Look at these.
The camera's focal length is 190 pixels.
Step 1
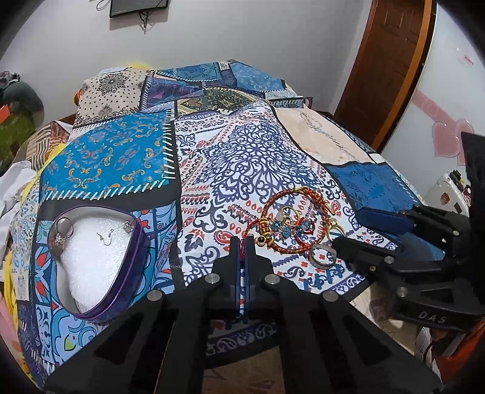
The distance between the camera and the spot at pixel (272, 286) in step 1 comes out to 75 mm.
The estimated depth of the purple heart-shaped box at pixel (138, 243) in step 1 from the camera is 125 mm.
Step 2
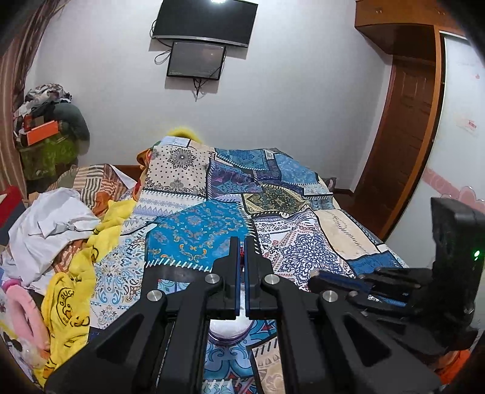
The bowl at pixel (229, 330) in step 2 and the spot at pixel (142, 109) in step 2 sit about 1537 mm from each other.
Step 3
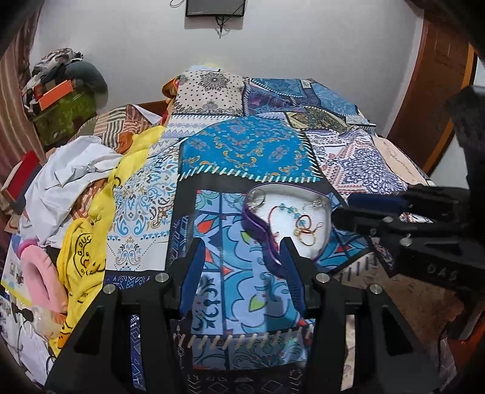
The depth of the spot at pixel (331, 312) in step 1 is 55 mm.
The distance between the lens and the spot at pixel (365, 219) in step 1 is 149 mm.
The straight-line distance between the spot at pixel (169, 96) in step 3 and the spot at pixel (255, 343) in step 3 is 805 mm.
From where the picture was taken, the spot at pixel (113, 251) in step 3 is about 207 mm away.
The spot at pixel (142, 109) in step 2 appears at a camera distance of 1204 mm.
